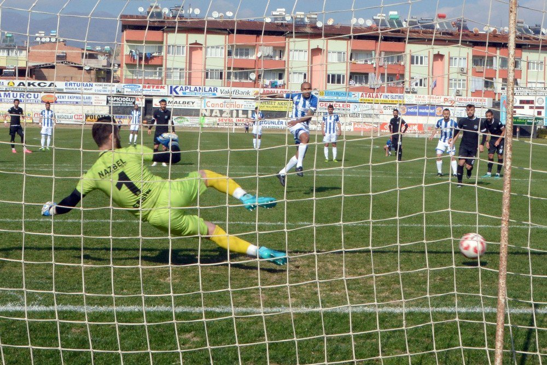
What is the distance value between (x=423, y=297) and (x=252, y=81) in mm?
2355

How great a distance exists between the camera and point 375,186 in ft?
40.4

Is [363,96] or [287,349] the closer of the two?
[287,349]

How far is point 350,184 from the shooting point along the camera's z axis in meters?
12.4

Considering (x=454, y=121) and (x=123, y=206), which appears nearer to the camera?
(x=123, y=206)

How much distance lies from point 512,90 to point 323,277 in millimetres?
2811

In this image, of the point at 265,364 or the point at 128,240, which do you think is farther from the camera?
the point at 128,240

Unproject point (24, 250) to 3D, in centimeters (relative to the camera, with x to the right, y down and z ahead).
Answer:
(-264, 72, 616)

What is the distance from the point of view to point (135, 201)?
529cm

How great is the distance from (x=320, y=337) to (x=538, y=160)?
791 inches

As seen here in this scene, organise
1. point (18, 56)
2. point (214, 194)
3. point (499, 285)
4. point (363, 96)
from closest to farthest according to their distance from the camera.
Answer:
1. point (499, 285)
2. point (18, 56)
3. point (363, 96)
4. point (214, 194)

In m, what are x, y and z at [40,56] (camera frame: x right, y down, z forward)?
(-1.91, -1.03, 4.75)

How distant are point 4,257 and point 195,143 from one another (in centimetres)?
1987

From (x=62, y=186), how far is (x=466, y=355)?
30.5ft

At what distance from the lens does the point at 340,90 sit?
5.16m

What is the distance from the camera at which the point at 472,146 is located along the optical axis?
13.6 m

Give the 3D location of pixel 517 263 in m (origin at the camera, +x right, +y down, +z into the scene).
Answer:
(2.52, 0.84, 6.00)

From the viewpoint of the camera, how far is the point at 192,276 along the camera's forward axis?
550cm

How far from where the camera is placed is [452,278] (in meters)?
5.47

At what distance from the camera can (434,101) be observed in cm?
547

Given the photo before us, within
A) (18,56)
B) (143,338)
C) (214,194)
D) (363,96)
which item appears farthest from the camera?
(214,194)

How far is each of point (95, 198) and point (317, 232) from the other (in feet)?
15.2

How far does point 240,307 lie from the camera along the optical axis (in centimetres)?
467
